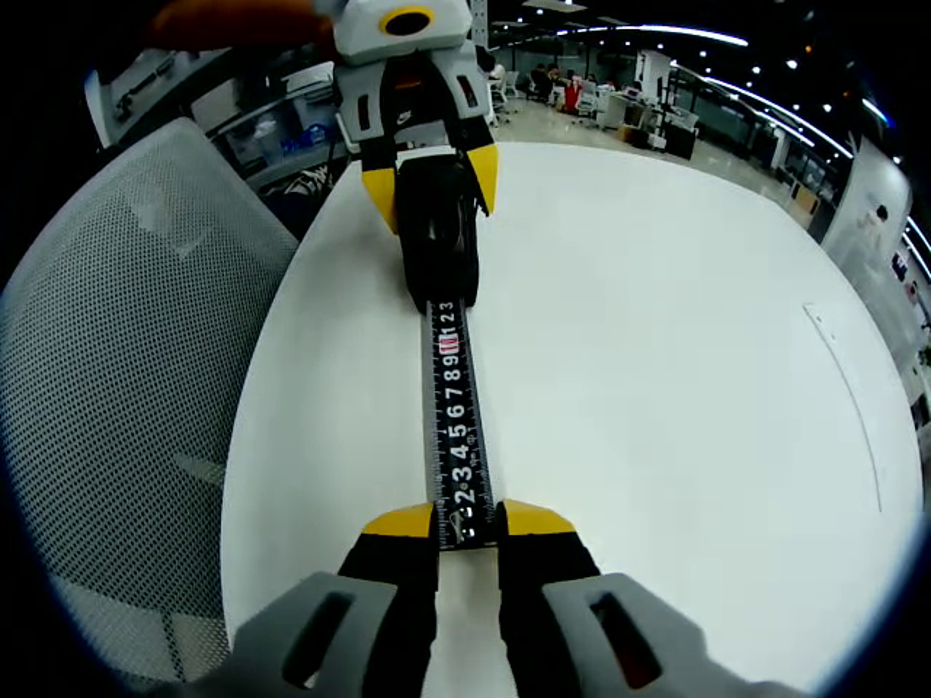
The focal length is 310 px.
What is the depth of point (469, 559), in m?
0.111
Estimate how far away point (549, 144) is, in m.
0.447
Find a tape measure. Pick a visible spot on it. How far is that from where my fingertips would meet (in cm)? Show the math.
Where the fingertips would meet: at (479, 500), depth ≈ 12.5 cm
Tape measure: at (463, 498), depth ≈ 11.7 cm
Forward = object depth − fingertip depth = 11.7 − 12.5 = -0.8 cm
Right of the fingertips ≈ -0.7 cm
Down from the fingertips ≈ -0.5 cm
Straight-line distance = √(forward² + right² + down²) = √((-0.8)² + (-0.7)² + (-0.5)²) = 1.2 cm
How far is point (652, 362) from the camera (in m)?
0.168
